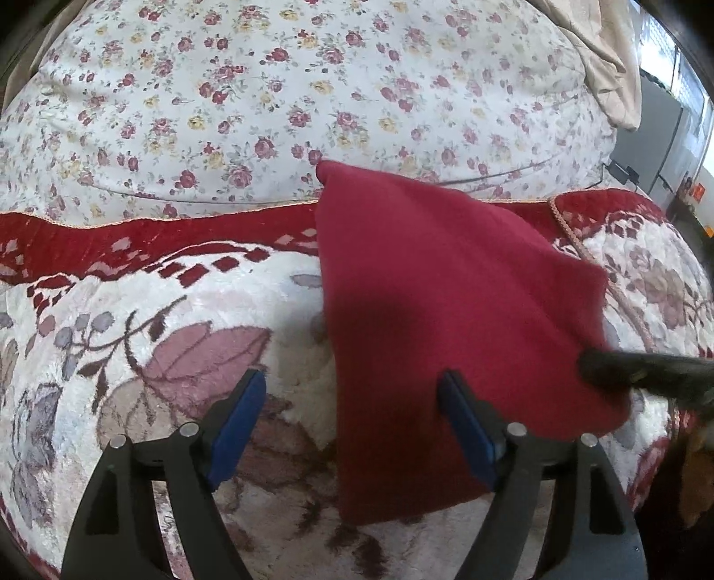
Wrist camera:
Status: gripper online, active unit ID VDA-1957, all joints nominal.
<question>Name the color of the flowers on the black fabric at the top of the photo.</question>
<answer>The fabric at the top is white rather than black, and its flowers are mostly pink and red, with some yellow.</answer>
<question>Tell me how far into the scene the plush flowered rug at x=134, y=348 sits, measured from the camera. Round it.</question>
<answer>15 centimetres from the camera.</answer>
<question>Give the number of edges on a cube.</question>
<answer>12 edges</answer>
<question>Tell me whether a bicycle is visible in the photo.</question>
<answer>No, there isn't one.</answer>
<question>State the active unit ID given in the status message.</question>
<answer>VDA-1957</answer>
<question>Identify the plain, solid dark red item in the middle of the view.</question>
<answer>It is a piece of dark red cloth.</answer>
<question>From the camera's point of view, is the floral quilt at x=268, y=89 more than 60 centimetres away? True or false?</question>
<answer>False.</answer>
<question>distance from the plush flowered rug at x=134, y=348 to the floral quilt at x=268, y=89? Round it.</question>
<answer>About 34 centimetres, straight-line.</answer>
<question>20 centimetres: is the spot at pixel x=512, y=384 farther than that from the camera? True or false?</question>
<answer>False.</answer>
